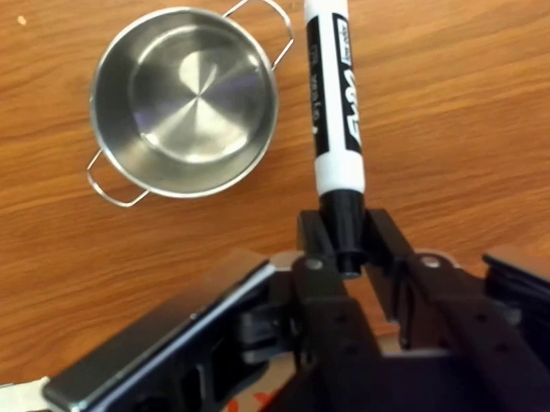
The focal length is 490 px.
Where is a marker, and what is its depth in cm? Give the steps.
Position in the image: (340, 172)
Endpoints: (313, 132), (358, 129)
Apparent size = sqrt((358 - 313)^2 + (132 - 129)^2) = 45 px
Physical size: about 1.7 cm
Distance from the camera = focal length * physical size / apparent size = 490 * 1.7 / 45 = 18.5 cm
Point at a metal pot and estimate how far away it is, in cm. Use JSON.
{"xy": [183, 89], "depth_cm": 31.5}
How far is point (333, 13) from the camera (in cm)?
19.6
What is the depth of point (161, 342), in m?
0.096
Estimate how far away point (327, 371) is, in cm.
8.2
